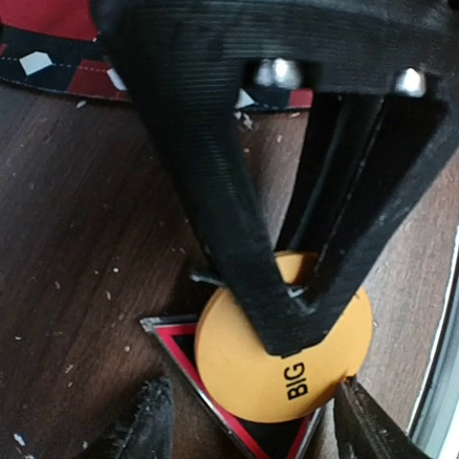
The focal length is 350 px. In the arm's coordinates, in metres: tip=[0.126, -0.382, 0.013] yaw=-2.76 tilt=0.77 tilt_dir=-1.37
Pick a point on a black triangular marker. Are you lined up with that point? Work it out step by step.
Black triangular marker: pixel (284, 440)
Spot straight below the gripper: (254, 398)
Error right in the picture ≈ 0.008 m
Error up in the picture ≈ -0.014 m
Picture right, in the arm's axes = (cos(yaw), sin(yaw)) = (cos(-2.76), sin(-2.76)) = (-0.928, -0.372)
Picture up, in the arm's axes = (-sin(yaw), cos(yaw)) = (0.372, -0.928)
Move = error right × picture right + error up × picture up = 0.008 × (-0.928, -0.372) + (-0.014) × (0.372, -0.928) = (-0.013, 0.010) m
New position = tip + move = (0.126, -0.382) + (-0.013, 0.010) = (0.113, -0.372) m
Distance to move = √((-0.013)² + 0.010²) = 0.016 m
Lined up (within 0.02 m)? 0.016 < 0.02, so yes
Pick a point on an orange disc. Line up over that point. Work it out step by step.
Orange disc: pixel (258, 386)
Spot straight below the gripper: (254, 398)
Error right in the picture ≈ -0.001 m
Error up in the picture ≈ 0.005 m
Picture right, in the arm's axes = (cos(yaw), sin(yaw)) = (cos(-2.76), sin(-2.76)) = (-0.928, -0.372)
Picture up, in the arm's axes = (-sin(yaw), cos(yaw)) = (0.372, -0.928)
Move = error right × picture right + error up × picture up = -0.001 × (-0.928, -0.372) + 0.005 × (0.372, -0.928) = (0.003, -0.004) m
New position = tip + move = (0.126, -0.382) + (0.003, -0.004) = (0.129, -0.386) m
Distance to move = √(0.003² + (-0.004)²) = 0.005 m
Lined up before moving (within 0.02 m)? 0.005 < 0.02, so yes
